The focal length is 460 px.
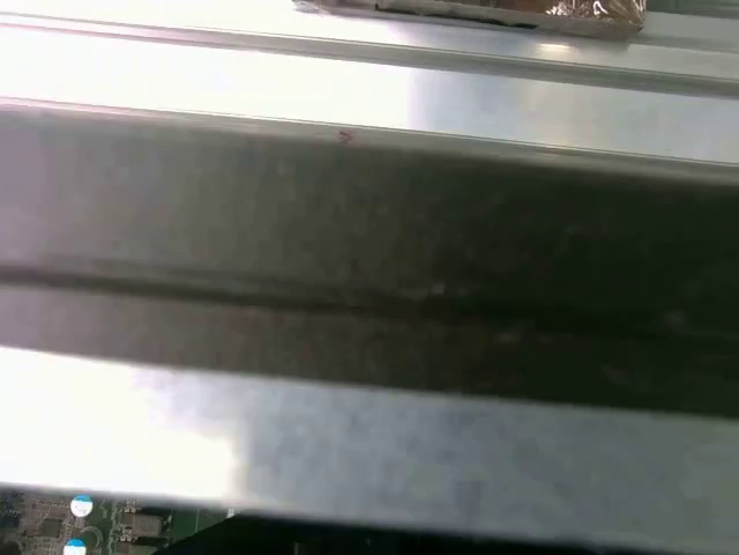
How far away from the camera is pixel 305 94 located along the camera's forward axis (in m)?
0.206

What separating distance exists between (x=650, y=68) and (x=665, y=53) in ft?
0.034

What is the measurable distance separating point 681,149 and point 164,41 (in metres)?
0.240

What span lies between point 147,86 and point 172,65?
0.049 ft

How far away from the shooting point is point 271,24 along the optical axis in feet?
0.682

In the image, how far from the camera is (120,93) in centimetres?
20.5

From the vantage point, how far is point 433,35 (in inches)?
8.17

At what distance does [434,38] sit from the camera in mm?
207

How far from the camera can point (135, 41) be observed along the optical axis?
20.8cm

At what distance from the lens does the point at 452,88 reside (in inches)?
8.11

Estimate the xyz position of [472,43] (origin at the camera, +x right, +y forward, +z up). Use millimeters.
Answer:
(48, 207, 109)

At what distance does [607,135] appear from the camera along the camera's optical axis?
204 millimetres

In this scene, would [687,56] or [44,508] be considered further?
[687,56]

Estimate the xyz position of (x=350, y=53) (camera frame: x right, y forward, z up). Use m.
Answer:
(-0.007, 0.207, 0.104)

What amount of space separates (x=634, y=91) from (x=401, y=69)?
0.349 ft

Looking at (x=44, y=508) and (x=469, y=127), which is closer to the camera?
(x=44, y=508)

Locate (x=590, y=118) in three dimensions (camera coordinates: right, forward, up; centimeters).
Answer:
(10.1, 20.4, 7.4)

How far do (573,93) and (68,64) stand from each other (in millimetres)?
229

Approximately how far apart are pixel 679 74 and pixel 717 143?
0.118 ft

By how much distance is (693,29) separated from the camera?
21.0 centimetres
